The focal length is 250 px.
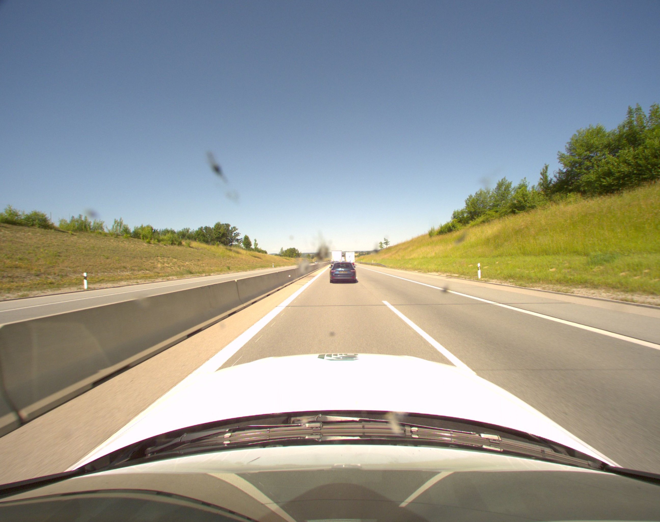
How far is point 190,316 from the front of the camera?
567cm

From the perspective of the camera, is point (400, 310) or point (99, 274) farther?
point (99, 274)

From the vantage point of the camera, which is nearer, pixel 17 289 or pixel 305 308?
pixel 305 308

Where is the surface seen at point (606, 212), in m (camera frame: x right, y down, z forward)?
(17.14, -2.90, 15.57)

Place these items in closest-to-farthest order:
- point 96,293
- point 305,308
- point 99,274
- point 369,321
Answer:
point 369,321, point 305,308, point 96,293, point 99,274

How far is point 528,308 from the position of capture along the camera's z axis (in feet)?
24.4

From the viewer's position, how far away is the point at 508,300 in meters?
8.81

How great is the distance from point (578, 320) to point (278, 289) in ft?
38.7

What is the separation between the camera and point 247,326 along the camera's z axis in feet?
18.8

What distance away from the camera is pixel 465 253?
26488 mm

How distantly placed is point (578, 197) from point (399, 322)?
82.1 feet

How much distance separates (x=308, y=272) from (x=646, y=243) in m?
24.6

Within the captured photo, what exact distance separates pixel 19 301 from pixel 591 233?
29.9 metres

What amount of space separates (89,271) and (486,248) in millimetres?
34591

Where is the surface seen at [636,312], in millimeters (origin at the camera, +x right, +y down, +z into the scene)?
(8360, 1438, 6843)

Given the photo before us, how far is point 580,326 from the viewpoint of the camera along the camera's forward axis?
5.36 metres

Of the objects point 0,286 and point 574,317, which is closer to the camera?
point 574,317

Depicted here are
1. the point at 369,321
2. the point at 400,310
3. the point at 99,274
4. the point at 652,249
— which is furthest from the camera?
the point at 99,274

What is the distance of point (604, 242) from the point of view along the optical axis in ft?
43.1

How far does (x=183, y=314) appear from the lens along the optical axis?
18.0 ft

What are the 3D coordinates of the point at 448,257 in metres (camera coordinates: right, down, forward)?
(13.63, -0.21, 29.53)

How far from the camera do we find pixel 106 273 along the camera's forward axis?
71.3 feet

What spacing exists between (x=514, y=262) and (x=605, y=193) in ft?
32.8
